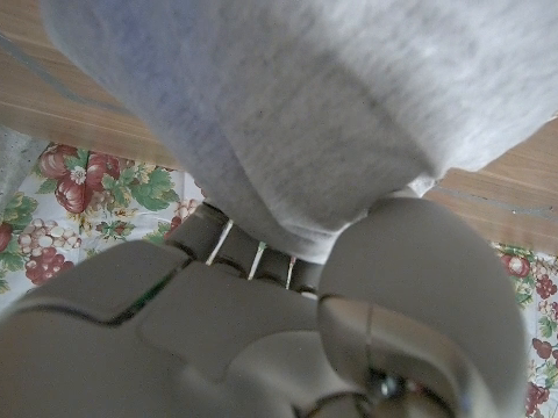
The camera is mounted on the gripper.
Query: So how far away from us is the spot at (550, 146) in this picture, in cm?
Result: 18.1 centimetres.
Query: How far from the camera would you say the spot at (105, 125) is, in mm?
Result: 374 millimetres.
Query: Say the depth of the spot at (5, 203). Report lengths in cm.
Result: 50.4 centimetres.
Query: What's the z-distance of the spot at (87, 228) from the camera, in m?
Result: 0.534 metres.
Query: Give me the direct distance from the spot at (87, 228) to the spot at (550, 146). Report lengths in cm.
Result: 67.9 centimetres.
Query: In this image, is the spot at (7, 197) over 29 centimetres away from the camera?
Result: Yes.
